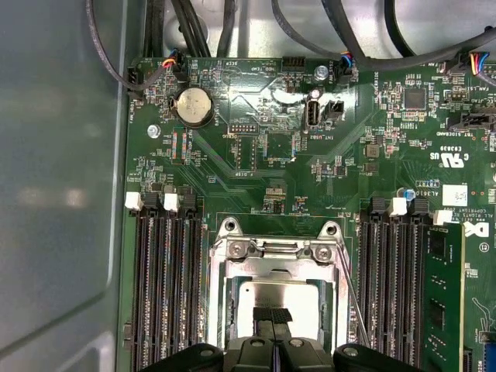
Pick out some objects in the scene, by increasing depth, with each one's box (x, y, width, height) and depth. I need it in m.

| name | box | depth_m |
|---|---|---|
| black cable | [271, 0, 70, 60] | 0.127 |
| black cable | [85, 0, 79, 91] | 0.138 |
| black cable | [321, 0, 175, 71] | 0.157 |
| black memory slot | [391, 219, 15, 141] | 0.162 |
| black memory slot | [402, 223, 16, 141] | 0.162 |
| black memory slot | [377, 223, 11, 130] | 0.164 |
| black memory slot | [367, 220, 14, 130] | 0.165 |
| black memory slot | [357, 222, 13, 107] | 0.165 |
| green motherboard | [118, 58, 378, 314] | 0.168 |
| black memory slot | [153, 217, 15, 145] | 0.170 |
| black memory slot | [132, 217, 17, 155] | 0.171 |
| black memory slot | [184, 219, 18, 127] | 0.172 |
| black cable | [384, 0, 31, 57] | 0.176 |
| black cable | [171, 0, 30, 57] | 0.188 |
| black cable | [181, 0, 30, 57] | 0.188 |
| black cable | [216, 0, 20, 57] | 0.191 |
| black cable | [143, 0, 10, 57] | 0.192 |
| black cable | [148, 0, 17, 57] | 0.193 |

